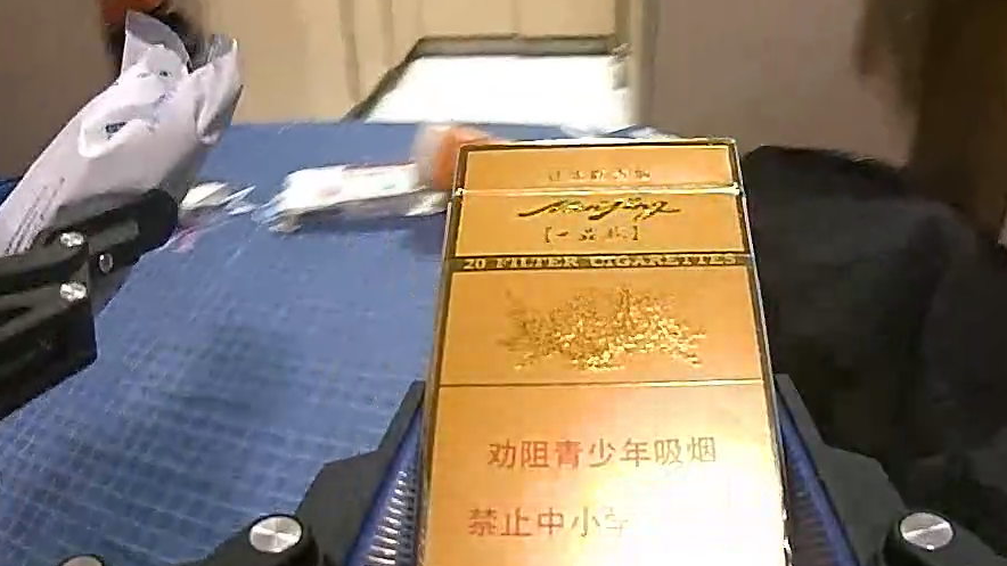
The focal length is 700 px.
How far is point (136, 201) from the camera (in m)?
0.17
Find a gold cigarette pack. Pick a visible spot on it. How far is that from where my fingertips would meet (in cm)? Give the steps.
Where the fingertips would meet: pixel (611, 420), depth ~ 12.9 cm
Gold cigarette pack: pixel (599, 391), depth ~ 10.4 cm
Forward = object depth - fingertip depth = 10.4 - 12.9 = -2.5 cm
Right of the fingertips ~ -0.2 cm
Down from the fingertips ~ -1.2 cm
Distance = sqrt(forward**2 + right**2 + down**2) = sqrt((-2.5)**2 + (-0.2)**2 + (-1.2)**2) = 2.8 cm
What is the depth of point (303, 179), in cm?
52.8
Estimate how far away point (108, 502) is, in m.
0.26
